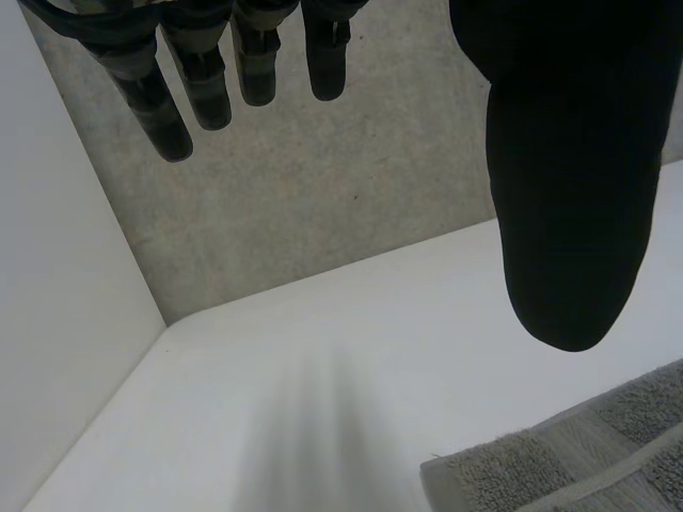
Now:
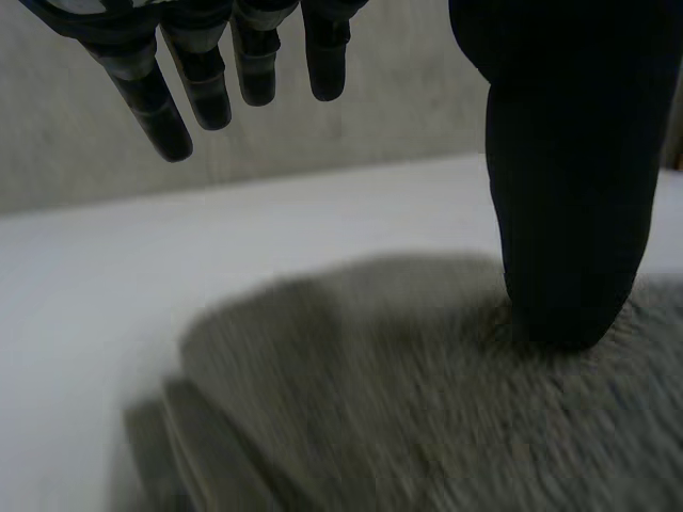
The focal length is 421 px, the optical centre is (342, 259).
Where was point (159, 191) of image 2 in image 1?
[444, 229]
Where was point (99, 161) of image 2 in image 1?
[395, 211]
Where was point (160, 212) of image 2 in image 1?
[464, 248]
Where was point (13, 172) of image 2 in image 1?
[333, 232]
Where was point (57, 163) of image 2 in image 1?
[363, 219]
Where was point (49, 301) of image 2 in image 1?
[447, 338]
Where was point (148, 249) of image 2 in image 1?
[492, 283]
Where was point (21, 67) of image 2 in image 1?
[338, 145]
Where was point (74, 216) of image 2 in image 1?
[385, 262]
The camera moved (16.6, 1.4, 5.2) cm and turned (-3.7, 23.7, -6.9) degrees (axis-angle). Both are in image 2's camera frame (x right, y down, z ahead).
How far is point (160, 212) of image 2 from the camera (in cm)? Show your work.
In image 1: (464, 248)
Lens distortion: small
Without the rotation = (464, 248) rotated by (3.7, -23.7, 6.9) degrees = (289, 225)
Disparity in x = 289 - 160 = 129 px
Pixels from centre = 289 - 342 = -53 px
Depth = (focal length * move right - pixels from centre * move ahead) / disparity = (421 * 16.6 - (-53) * 5.2) / 129 = (6988.6 - (-275.6)) / 129 = 7264.2 / 129 = 56.3 cm
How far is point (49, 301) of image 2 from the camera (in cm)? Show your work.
In image 1: (447, 338)
Lens distortion: small
Without the rotation = (447, 338) rotated by (3.7, -23.7, 6.9) degrees = (262, 310)
Disparity in x = 262 - 49 = 213 px
Pixels from centre = 262 - 342 = -80 px
Depth = (focal length * move right - pixels from centre * move ahead) / disparity = (421 * 16.6 - (-80) * 5.2) / 213 = (6988.6 - (-416)) / 213 = 7404.6 / 213 = 34.8 cm
